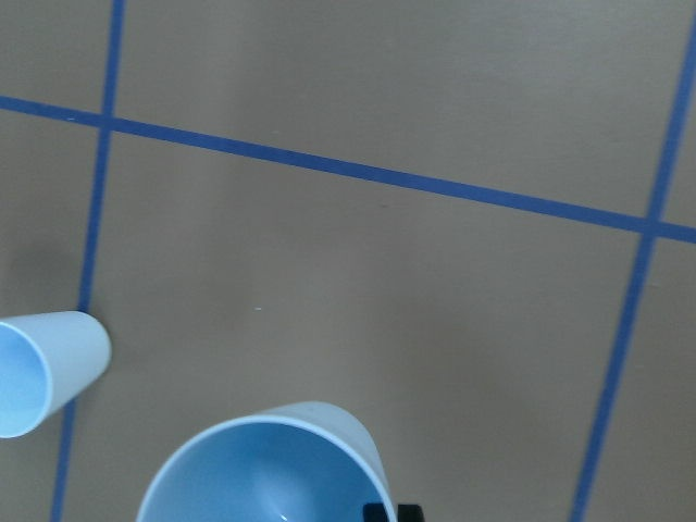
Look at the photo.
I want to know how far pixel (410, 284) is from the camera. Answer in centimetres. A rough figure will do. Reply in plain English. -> I'd estimate 36 cm.
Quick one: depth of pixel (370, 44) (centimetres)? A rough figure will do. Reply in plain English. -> Estimated at 35 cm.
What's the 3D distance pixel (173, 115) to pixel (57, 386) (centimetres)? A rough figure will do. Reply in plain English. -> Just about 20 cm.
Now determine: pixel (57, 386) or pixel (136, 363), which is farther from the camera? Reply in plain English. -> That's pixel (136, 363).
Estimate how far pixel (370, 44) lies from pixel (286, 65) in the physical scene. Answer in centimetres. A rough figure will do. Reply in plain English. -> I get 6 cm.
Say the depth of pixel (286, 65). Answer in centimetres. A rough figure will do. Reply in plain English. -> Depth: 36 cm.
